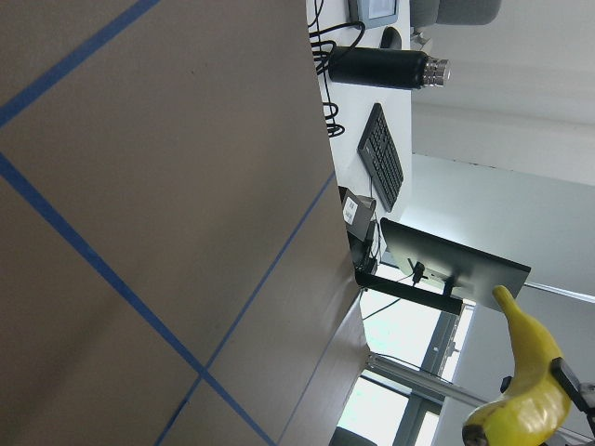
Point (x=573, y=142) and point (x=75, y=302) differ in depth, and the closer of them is point (x=75, y=302).
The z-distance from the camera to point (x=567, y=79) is 7.3 feet.
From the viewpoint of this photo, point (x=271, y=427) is 2.7 feet away.
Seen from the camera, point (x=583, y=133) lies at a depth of 7.0 feet.
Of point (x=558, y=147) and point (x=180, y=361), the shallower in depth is point (x=180, y=361).
